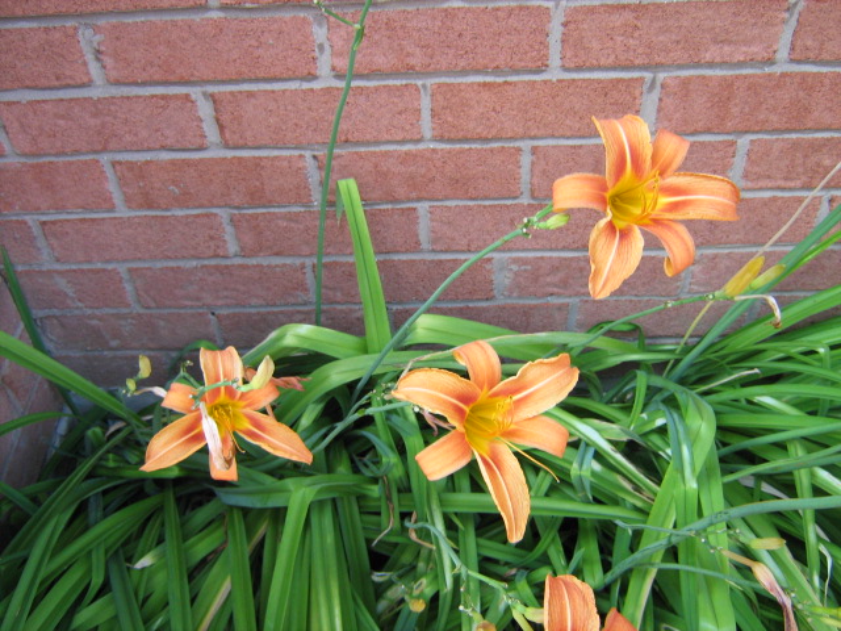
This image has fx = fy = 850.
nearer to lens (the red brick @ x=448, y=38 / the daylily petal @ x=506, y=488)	the daylily petal
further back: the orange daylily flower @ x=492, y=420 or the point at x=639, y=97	the point at x=639, y=97
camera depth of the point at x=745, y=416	74.5 cm
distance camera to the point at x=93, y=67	75.2 cm
